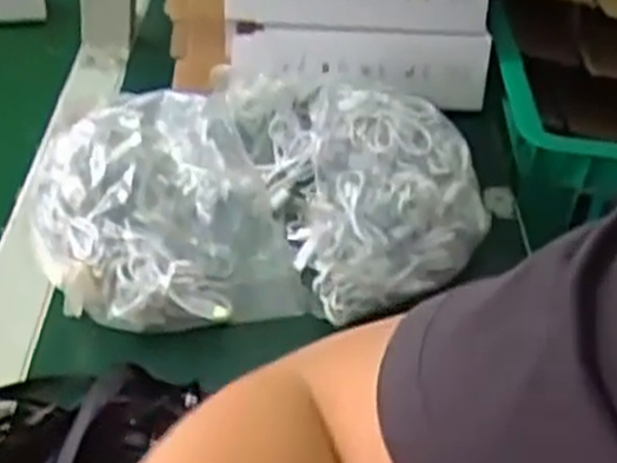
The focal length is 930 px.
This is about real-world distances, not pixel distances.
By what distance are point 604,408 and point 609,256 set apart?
4.3cm

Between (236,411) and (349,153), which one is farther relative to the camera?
(349,153)

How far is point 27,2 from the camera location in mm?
789

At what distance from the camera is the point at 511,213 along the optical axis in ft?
2.136

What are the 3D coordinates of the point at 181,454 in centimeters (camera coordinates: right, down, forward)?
(-4.2, 7.4, 31.1)

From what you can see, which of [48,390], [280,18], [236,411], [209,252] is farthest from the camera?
[280,18]

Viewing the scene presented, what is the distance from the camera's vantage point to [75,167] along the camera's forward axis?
0.554 meters

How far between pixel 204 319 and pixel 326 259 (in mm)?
86

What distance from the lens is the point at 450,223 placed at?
57.1 cm

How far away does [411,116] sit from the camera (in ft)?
1.951

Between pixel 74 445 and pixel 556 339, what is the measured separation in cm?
25.9

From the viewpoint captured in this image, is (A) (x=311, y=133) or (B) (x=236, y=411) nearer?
(B) (x=236, y=411)

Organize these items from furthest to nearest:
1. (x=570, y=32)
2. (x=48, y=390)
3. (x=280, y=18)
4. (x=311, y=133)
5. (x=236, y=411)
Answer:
1. (x=570, y=32)
2. (x=280, y=18)
3. (x=311, y=133)
4. (x=48, y=390)
5. (x=236, y=411)

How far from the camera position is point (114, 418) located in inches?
17.91

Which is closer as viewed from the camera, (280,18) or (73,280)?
(73,280)

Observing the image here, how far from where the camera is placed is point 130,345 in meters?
0.515

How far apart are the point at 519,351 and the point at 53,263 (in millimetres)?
339

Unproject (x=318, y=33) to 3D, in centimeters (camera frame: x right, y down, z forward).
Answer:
(0.8, -15.1, 70.6)

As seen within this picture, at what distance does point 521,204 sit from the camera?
0.648 meters

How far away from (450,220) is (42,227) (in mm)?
244

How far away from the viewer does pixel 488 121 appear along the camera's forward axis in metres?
0.723

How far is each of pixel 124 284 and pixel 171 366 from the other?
56 millimetres

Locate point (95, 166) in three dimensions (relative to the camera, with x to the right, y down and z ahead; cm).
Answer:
(-12.7, -3.9, 54.9)
